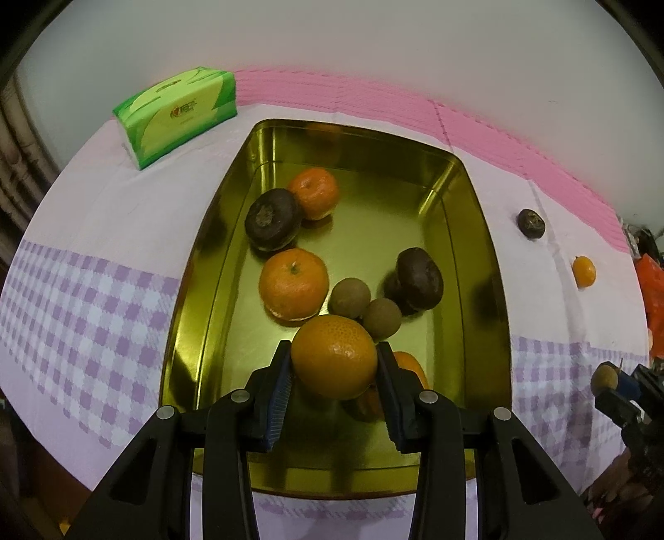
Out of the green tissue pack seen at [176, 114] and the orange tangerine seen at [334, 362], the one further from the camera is the green tissue pack.
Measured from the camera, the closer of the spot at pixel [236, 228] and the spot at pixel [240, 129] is the spot at pixel [236, 228].
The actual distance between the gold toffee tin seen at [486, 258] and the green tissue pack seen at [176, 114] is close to 30.4 centimeters.
